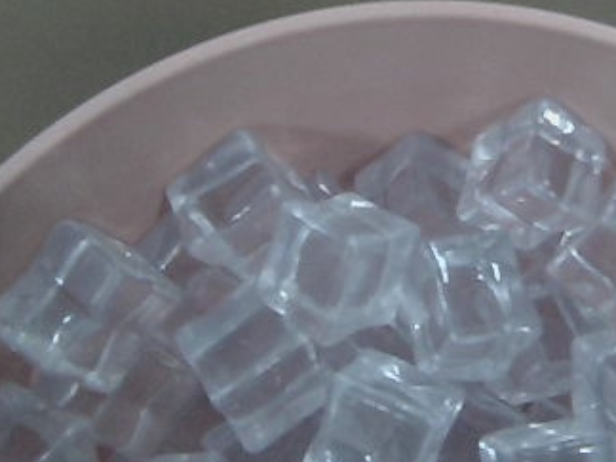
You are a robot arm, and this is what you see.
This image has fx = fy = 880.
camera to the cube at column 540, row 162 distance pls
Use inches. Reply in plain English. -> The cube at column 540, row 162 lies at roughly 7.2 in from the camera.
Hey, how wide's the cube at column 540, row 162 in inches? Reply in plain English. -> The cube at column 540, row 162 is roughly 1.1 in across.
